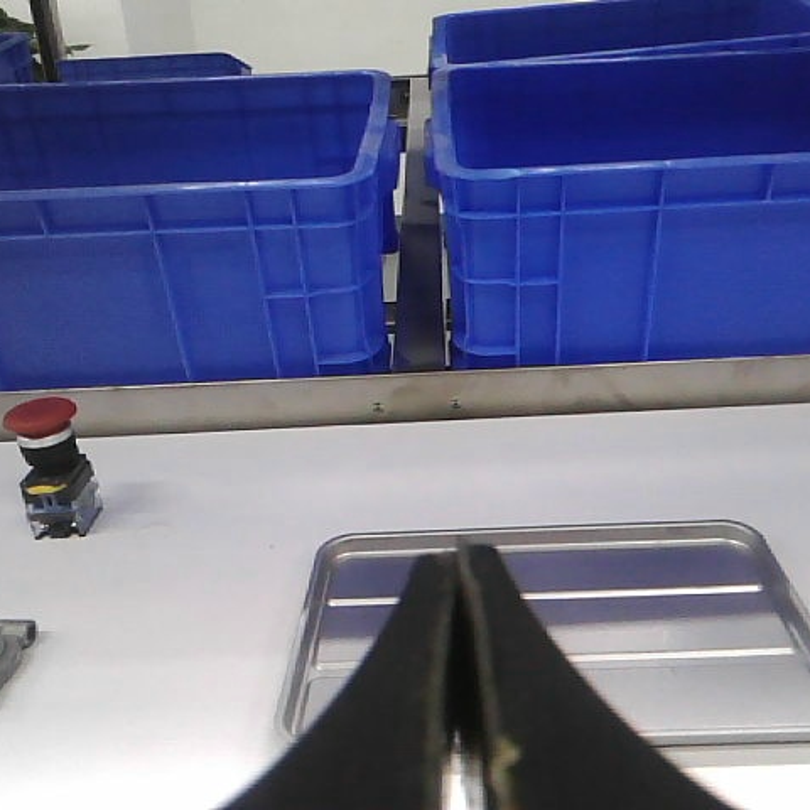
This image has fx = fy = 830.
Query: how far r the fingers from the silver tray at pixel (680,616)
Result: 31.2 cm
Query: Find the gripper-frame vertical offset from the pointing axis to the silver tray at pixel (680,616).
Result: down 17.1 cm
